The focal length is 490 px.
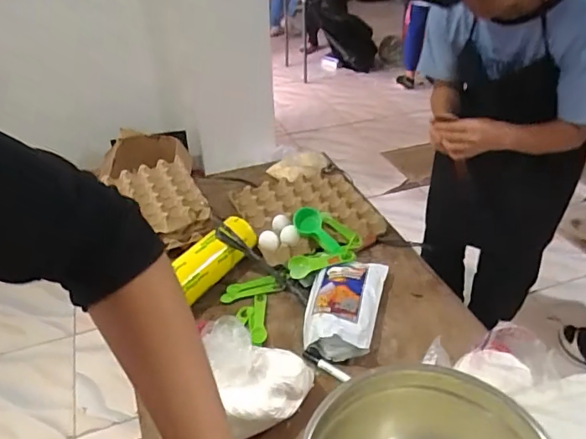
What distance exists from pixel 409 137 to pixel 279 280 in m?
2.061

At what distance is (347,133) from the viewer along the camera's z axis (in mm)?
2813

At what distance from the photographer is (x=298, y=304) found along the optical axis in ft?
3.131

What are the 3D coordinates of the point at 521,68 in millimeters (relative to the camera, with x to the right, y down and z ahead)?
(468, -310, 1003)

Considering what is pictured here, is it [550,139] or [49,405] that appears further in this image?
[49,405]

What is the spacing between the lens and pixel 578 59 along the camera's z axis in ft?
3.005

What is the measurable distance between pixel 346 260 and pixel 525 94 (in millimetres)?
558

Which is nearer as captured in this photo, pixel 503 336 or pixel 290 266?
pixel 503 336

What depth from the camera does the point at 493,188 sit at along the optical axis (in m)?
1.260

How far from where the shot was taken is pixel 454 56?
115.9 centimetres

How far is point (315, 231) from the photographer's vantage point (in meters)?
1.025

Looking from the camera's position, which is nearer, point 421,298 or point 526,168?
point 421,298

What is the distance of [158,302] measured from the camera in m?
0.333

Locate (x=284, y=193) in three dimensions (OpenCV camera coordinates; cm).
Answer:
(-2.0, -6.2, 120.0)

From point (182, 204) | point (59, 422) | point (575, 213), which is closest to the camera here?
point (182, 204)

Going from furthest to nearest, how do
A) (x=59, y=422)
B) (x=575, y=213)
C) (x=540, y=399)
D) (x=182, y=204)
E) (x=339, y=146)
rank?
(x=339, y=146) → (x=575, y=213) → (x=59, y=422) → (x=182, y=204) → (x=540, y=399)

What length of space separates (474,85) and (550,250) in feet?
3.657

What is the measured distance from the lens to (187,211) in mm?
1084

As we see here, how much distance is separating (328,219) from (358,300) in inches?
11.02

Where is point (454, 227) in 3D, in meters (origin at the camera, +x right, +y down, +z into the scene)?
(0.453, 0.022, 1.371)

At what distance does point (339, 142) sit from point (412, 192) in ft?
2.051

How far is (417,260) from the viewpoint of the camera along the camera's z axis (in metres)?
1.061

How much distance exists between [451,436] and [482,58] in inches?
32.04
